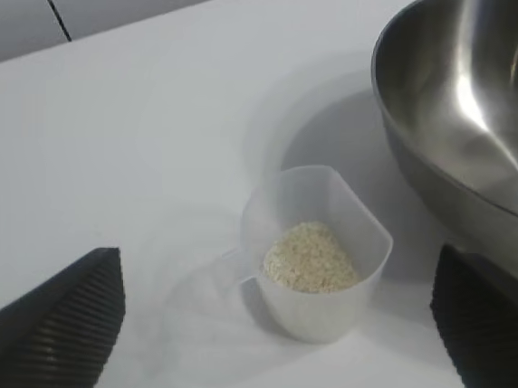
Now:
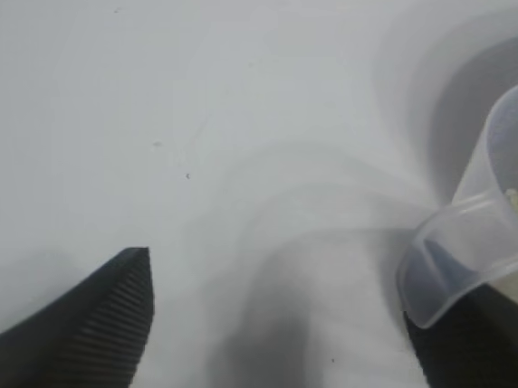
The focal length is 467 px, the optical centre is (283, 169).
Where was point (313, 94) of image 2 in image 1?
[196, 173]
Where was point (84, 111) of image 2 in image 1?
[40, 217]
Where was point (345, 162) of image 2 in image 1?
[218, 218]
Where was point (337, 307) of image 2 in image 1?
[214, 314]
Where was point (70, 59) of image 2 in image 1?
[24, 179]
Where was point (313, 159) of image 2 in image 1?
[197, 221]
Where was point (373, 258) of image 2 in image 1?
[236, 279]
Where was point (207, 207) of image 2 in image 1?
[130, 267]
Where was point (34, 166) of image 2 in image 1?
[13, 263]
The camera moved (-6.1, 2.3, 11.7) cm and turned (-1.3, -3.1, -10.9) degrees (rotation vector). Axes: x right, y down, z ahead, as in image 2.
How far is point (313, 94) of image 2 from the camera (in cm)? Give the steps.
Same point in image 1: (196, 173)
Lens distortion: small
Without the rotation = (196, 173) rotated by (1.3, 3.1, 10.9) degrees = (224, 148)
Disparity in x = 224 − 313 = -89 px
Pixels from centre = 224 − 283 = -59 px
Depth = (focal length × move right − pixels from centre × move ahead) / disparity = (467 × (-6.1) − (-59) × 11.7) / (-89) = (-2848.7 − (-690.3)) / (-89) = -2158.4 / (-89) = 24.3 cm
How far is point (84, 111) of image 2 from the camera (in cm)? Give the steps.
Same point in image 1: (40, 217)
Lens distortion: small
Without the rotation = (40, 217) rotated by (1.3, 3.1, 10.9) degrees = (68, 162)
Disparity in y = 162 − 111 = 51 px
Pixels from centre = 162 − 169 = -7 px
Depth = (focal length × move down − pixels from centre × move ahead) / disparity = (467 × 2.3 − (-7) × 11.7) / 51 = (1074.1 − (-81.9)) / 51 = 1156 / 51 = 22.7 cm
